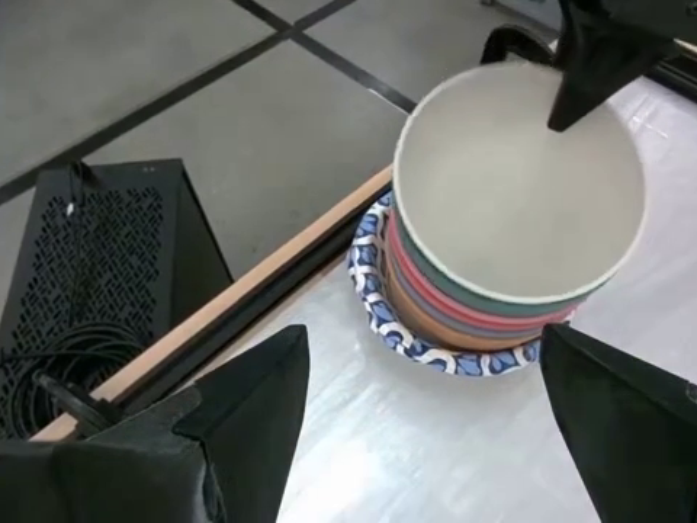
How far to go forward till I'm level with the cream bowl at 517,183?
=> 0.239 m
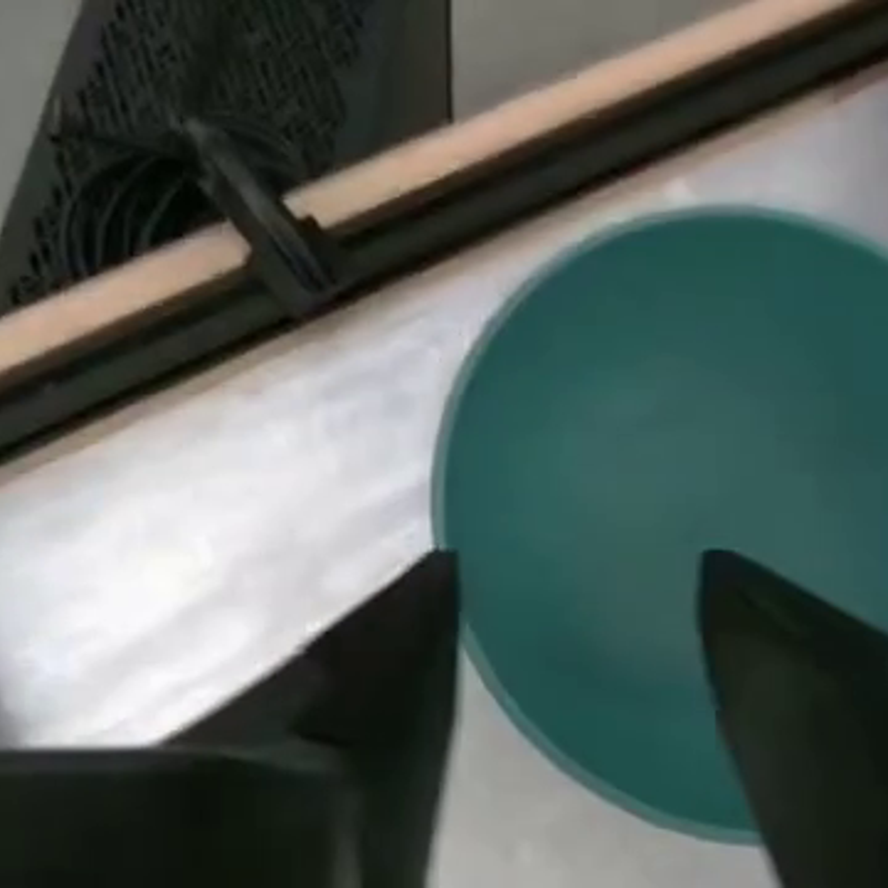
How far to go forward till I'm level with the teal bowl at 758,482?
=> 0.123 m
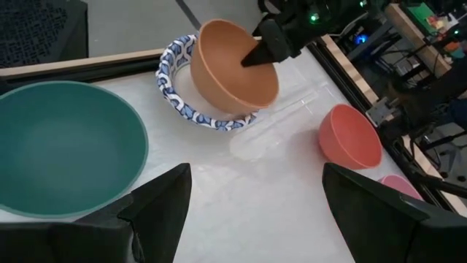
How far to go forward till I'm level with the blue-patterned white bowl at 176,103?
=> 0.248 m
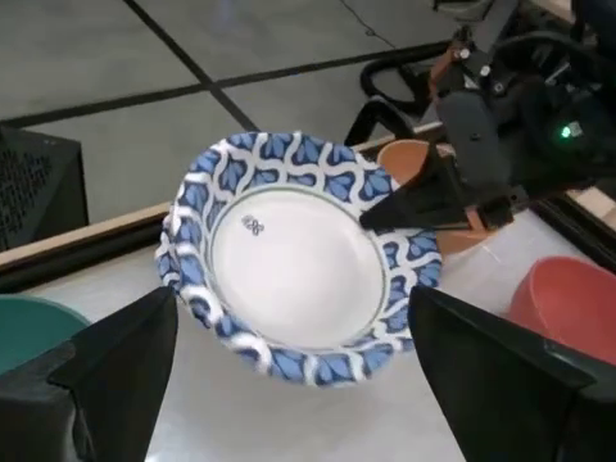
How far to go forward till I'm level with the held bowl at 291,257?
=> 0.189 m
